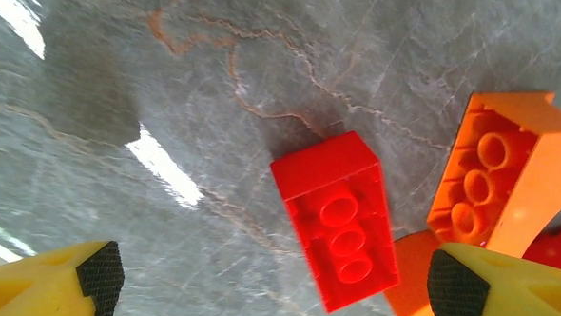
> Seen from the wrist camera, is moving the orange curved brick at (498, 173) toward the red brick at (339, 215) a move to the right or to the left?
left
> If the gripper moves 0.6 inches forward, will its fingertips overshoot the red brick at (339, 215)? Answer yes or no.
no
